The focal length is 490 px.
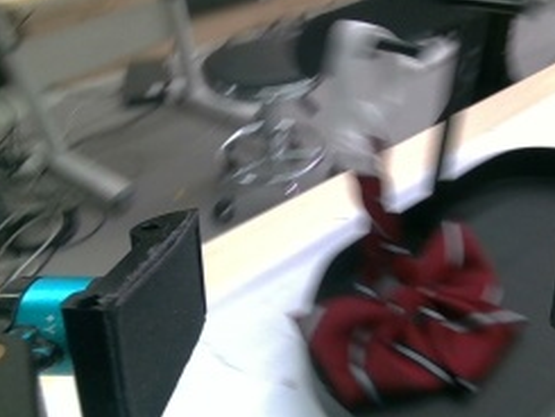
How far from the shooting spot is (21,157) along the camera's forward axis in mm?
1775

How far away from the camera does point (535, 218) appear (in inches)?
14.22

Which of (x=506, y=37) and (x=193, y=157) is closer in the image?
(x=506, y=37)

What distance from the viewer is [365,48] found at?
18.9cm

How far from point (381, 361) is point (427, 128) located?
1.671 metres

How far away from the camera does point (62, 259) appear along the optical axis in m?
1.395

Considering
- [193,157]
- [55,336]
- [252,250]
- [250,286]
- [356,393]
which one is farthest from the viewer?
[193,157]

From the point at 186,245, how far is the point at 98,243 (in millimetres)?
1423

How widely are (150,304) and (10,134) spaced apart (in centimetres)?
207.5

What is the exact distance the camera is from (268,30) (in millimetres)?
2719

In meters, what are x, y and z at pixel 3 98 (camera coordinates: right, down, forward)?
(-1.226, -0.494, 2.358)

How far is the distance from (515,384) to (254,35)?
2692 mm

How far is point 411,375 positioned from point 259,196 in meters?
1.274

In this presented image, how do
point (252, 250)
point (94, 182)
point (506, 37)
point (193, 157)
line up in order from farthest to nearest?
1. point (193, 157)
2. point (94, 182)
3. point (506, 37)
4. point (252, 250)

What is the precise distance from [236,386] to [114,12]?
1.679 metres

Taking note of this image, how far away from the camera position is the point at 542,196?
0.380m

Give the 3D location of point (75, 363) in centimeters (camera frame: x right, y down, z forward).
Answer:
(-2.7, 2.1, 6.9)

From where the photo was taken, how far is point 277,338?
12.00 inches

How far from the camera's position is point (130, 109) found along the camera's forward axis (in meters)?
2.094

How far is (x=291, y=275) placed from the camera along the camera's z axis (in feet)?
1.137

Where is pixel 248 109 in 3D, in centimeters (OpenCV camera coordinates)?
(-10.6, -37.7, 191.9)

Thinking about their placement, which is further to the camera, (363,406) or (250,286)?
(250,286)

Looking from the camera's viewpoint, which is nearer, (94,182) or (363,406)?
(363,406)
